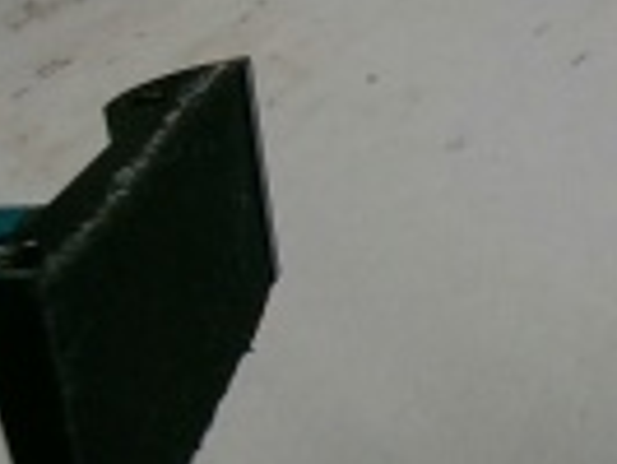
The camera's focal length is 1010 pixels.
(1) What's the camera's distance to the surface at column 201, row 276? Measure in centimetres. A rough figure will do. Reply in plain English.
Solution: In this image, the depth of the surface at column 201, row 276 is roughly 10 cm.
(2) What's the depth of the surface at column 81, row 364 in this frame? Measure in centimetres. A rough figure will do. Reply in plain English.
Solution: The distance from the camera to the surface at column 81, row 364 is 8 cm.
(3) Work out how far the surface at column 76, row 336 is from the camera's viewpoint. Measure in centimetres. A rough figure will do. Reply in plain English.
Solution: In camera coordinates, the surface at column 76, row 336 has a depth of 8 cm.
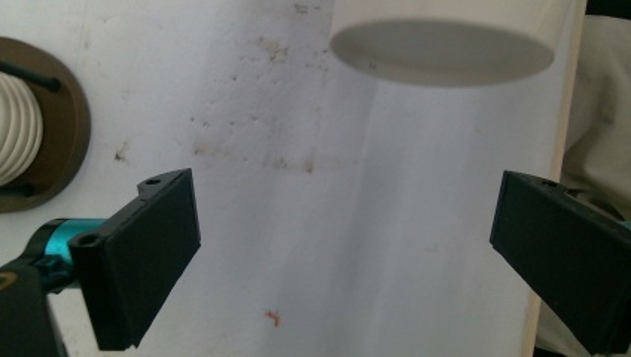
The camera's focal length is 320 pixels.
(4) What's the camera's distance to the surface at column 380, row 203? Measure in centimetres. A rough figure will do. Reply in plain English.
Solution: In this image, the depth of the surface at column 380, row 203 is roughly 19 cm.
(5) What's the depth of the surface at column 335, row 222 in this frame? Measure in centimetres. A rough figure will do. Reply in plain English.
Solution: The distance from the camera to the surface at column 335, row 222 is 19 cm.
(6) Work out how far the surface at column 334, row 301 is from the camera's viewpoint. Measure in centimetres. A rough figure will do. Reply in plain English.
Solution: In camera coordinates, the surface at column 334, row 301 has a depth of 19 cm.
